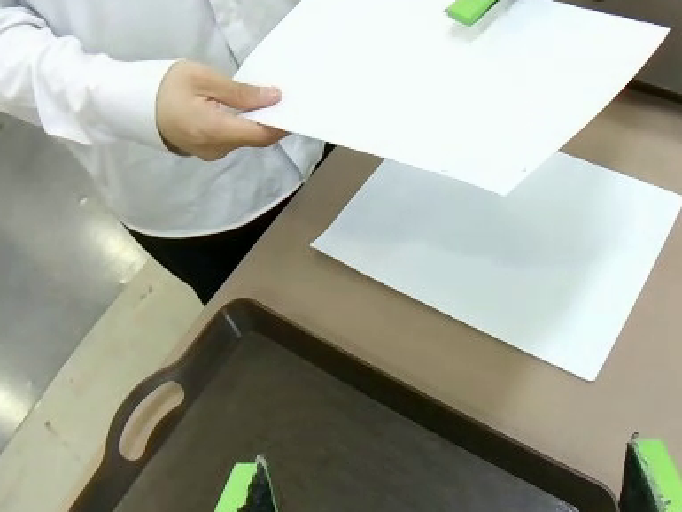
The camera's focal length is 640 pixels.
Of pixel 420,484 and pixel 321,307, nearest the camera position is pixel 420,484.
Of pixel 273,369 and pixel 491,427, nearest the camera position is pixel 491,427.
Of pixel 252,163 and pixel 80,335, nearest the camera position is pixel 252,163.
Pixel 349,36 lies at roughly 50.1 cm from the camera.
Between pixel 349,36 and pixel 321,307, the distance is 24.4 cm.
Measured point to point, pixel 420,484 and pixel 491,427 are 7.1 cm apart.
